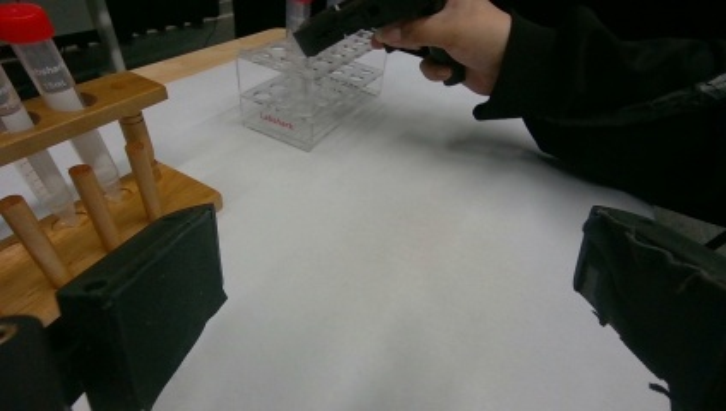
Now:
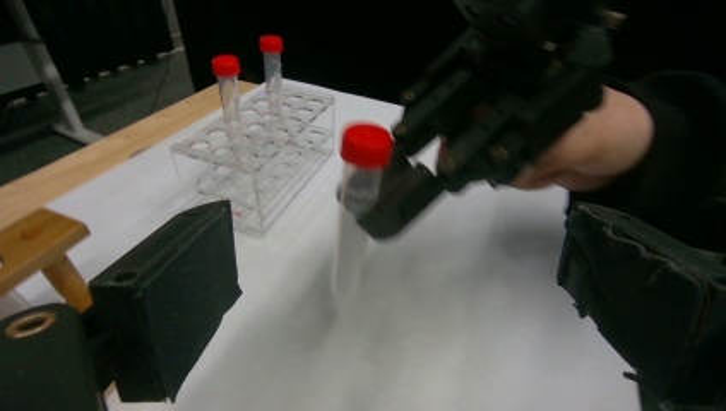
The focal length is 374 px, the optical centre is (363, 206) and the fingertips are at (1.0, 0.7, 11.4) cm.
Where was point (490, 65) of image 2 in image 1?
out of view
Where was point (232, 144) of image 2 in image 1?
[291, 58]
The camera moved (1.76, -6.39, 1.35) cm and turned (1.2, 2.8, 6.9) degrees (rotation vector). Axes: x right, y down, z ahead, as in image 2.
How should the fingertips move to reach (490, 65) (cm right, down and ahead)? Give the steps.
Match in image 1: out of view, so can't triangulate
Depth by eye ~ 18.2 cm
Right of the camera = (x - centre x) * depth / focal length = (490 - 363) * 18.2 / 374 = 6.2 cm
Down from the camera = (y - centre y) * depth / focal length = (65 - 206) * 18.2 / 374 = -6.9 cm
Offset = (right, down, depth) - fingertips = (6.2, -6.9, 18.2) - (1.0, 0.7, 11.4) = (5.2, -7.6, 6.8) cm
Is that point where the fingertips would close? no
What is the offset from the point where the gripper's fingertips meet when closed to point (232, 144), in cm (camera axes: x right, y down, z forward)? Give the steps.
Match in image 1: (291, 58)
Lens distortion: small
Corrected for the turn = (291, 58) rotated by (-1.2, -2.8, -6.9) degrees = (256, 76)
Shift in y = 76 - 144 = -68 px
Pixels from centre = 76 - 206 = -130 px
Depth = (focal length * move down - pixels from centre * move ahead) / shift = (374 * (-6.39) - (-130) * 1.35) / (-68) = (-2389.86 - (-175.5)) / (-68) = -2214.36 / (-68) = 32.6 cm
Right of the camera = (x - centre x) * depth / focal length = (232 - 363) * 32.6 / 374 = -11.4 cm
Down from the camera = (y - centre y) * depth / focal length = (144 - 206) * 32.6 / 374 = -5.4 cm
Offset = (right, down, depth) - fingertips = (-11.4, -5.4, 32.6) - (1.0, 0.7, 11.4) = (-12.4, -6.1, 21.2) cm
Is that point where the fingertips would close? no
